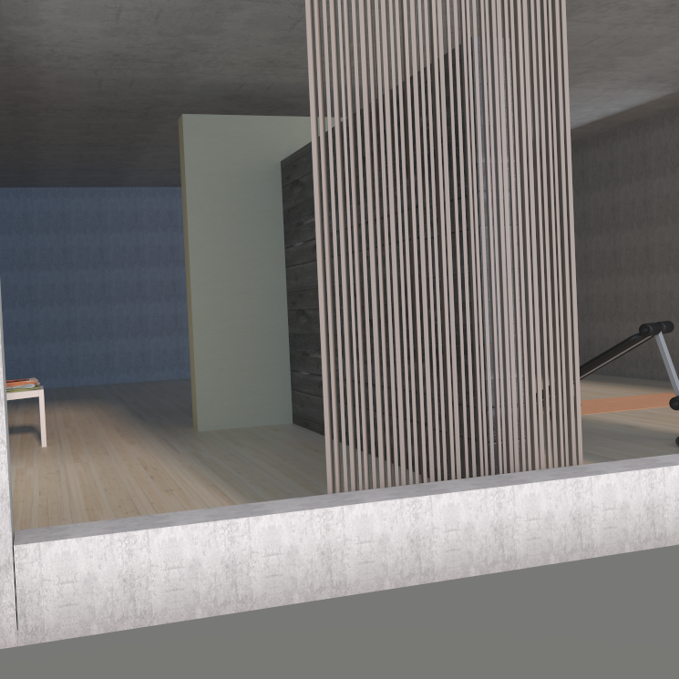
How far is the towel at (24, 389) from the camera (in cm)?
613.3
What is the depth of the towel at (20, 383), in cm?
613.1
